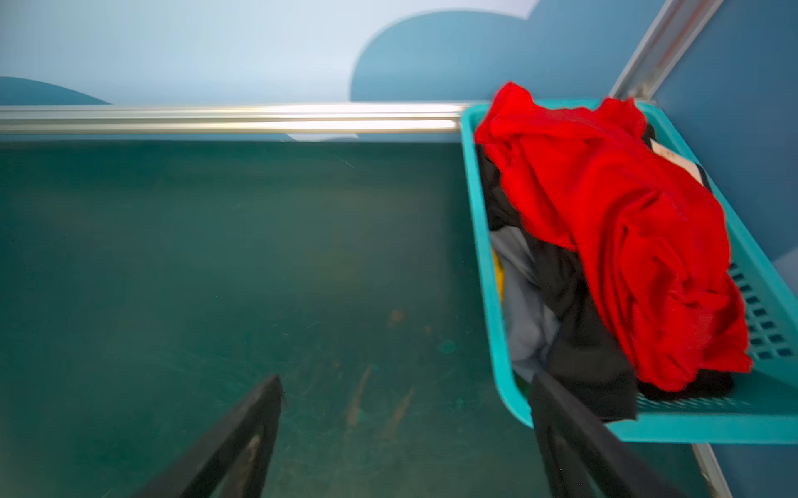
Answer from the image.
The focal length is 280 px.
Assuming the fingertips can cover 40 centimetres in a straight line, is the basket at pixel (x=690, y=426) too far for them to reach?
No
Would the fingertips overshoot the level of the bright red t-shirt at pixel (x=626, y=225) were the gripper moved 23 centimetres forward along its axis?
Yes
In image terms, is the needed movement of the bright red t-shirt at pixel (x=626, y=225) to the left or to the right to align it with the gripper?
left
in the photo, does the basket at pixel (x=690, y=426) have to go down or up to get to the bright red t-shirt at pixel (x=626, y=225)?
up
